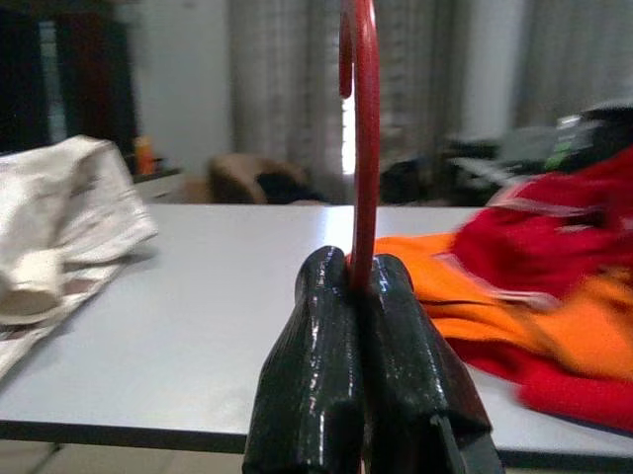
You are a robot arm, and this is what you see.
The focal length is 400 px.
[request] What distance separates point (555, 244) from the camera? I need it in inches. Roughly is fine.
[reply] Roughly 12in.
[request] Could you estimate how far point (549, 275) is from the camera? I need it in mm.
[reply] Roughly 303mm.
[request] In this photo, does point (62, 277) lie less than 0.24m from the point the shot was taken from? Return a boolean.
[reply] False
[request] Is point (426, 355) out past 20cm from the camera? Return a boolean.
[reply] False
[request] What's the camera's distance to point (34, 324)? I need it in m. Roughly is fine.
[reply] Roughly 0.36m.
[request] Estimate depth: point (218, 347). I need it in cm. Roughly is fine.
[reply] Roughly 34cm.
